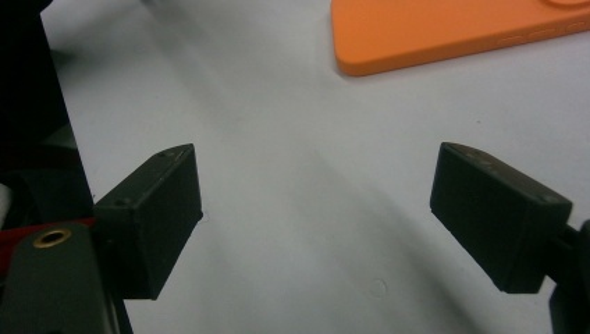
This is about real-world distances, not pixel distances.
1. Distance, the spot at pixel (73, 107) to the spot at pixel (269, 66)? Roughly is fine. Tell me briefly.
Approximately 177mm.
2. is the spot at pixel (73, 107) nearer to camera compared to the orange phone case at (452, 31)
Nope.
3. For the spot at pixel (107, 132) and the spot at pixel (587, 184), which is farther from the camera? Tell me briefly.
Probably the spot at pixel (107, 132).
4. Say which is more distant from the camera: the spot at pixel (269, 66) or the spot at pixel (219, 230). Answer in a sentence.
The spot at pixel (269, 66) is further.
5. For this image, is the camera closer to the spot at pixel (415, 298) or not, when compared with the spot at pixel (443, 141)?
Yep.
